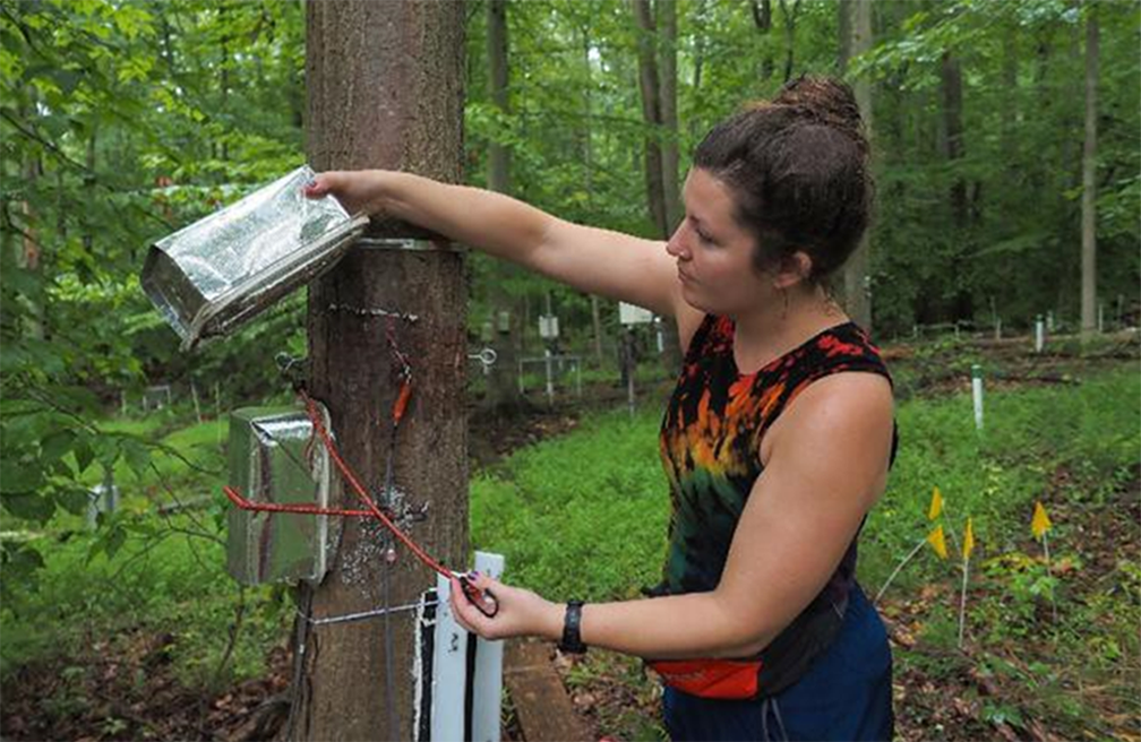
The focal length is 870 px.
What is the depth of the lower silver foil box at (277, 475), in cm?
160.2
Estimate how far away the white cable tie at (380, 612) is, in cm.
175.6
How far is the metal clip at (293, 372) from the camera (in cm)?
180.8
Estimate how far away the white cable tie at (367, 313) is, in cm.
170.2
